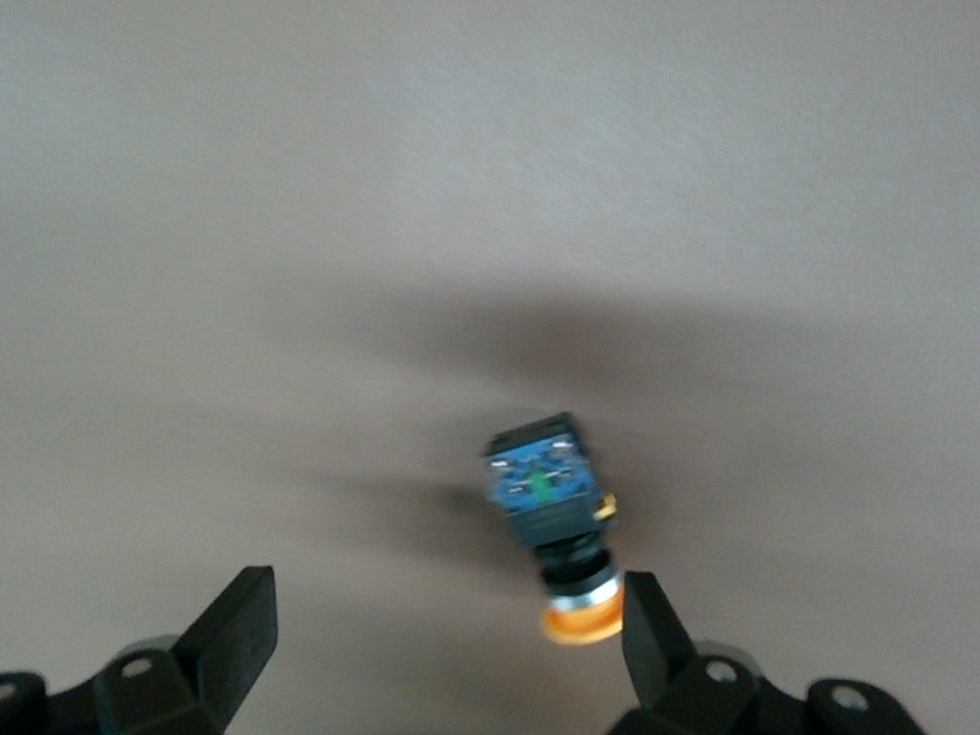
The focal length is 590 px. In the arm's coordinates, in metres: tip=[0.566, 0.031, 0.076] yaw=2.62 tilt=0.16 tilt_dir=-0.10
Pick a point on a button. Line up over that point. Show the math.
Button: at (548, 513)
Spot straight below the gripper: (493, 482)
Gap right in the picture ≈ 0.023 m
Gap up in the picture ≈ -0.002 m
Picture right, in the arm's axes = (cos(yaw), sin(yaw)) = (cos(2.62), sin(2.62)) = (-0.867, 0.498)
Picture up, in the arm's axes = (-sin(yaw), cos(yaw)) = (-0.498, -0.867)
Move = gap right * picture right + gap up * picture up = 0.023 * (-0.867, 0.498) + (-0.002) * (-0.498, -0.867) = (-0.019, 0.013) m
Goal = tip + move = (0.566, 0.031) + (-0.019, 0.013) = (0.547, 0.044) m
Length of the move = sqrt((-0.019)^2 + 0.013^2) = 0.023 m
Lined up before moving (within 0.02 m)? 0.023 >= 0.02, so no
